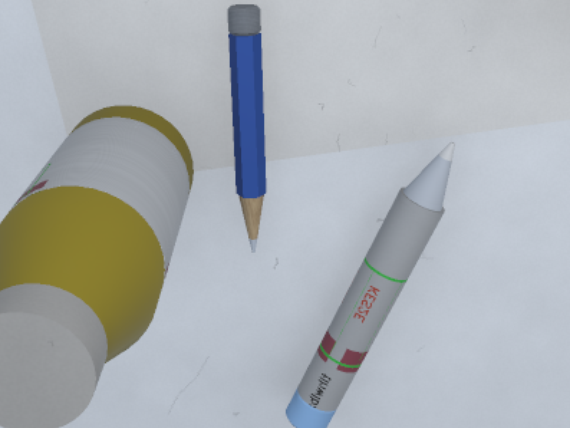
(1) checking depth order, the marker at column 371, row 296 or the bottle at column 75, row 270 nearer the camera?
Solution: bottle
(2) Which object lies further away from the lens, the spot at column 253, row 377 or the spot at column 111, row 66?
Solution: spot at column 253, row 377
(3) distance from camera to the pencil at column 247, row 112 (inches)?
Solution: 11.3
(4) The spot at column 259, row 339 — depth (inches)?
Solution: 13.1
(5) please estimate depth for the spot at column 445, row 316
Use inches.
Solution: 13.0
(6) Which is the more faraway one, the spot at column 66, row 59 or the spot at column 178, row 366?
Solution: spot at column 178, row 366
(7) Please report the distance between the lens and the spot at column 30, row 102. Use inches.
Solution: 11.7
